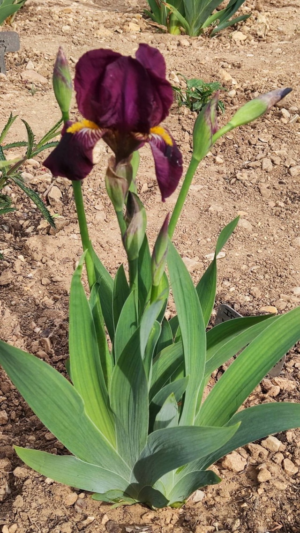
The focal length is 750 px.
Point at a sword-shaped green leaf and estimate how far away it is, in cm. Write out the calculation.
Pixel: (88, 359)
Edges: (81, 258), (112, 443)
Size in the image = sqrt((112 - 81)^2 + (443 - 258)^2) = 188 px
True size ≈ 16.2 cm
Distance = focal length * true size / size in the image = 750 * 16.2 / 188 = 64.6 cm
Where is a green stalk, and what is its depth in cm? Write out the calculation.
Pixel: (82, 223)
Edges: (64, 111), (90, 290)
Size in the image = sqrt((90 - 64)^2 + (290 - 111)^2) = 181 px
True size ≈ 15.2 cm
Distance = focal length * true size / size in the image = 750 * 15.2 / 181 = 63.0 cm
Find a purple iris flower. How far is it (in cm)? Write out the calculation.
Pixel: (119, 114)
Edges: (82, 178), (139, 44)
Size in the image = sqrt((139 - 82)^2 + (178 - 44)^2) = 146 px
True size ≈ 11.0 cm
Distance = focal length * true size / size in the image = 750 * 11.0 / 146 = 56.5 cm
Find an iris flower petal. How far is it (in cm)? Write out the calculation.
Pixel: (127, 96)
Edges: (124, 57), (131, 131)
Size in the image = sqrt((131 - 124)^2 + (131 - 57)^2) = 74 px
True size ≈ 5.5 cm
Distance = focal length * true size / size in the image = 750 * 5.5 / 74 = 55.7 cm
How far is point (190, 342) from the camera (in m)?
0.652
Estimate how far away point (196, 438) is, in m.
0.593
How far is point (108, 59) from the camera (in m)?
0.560
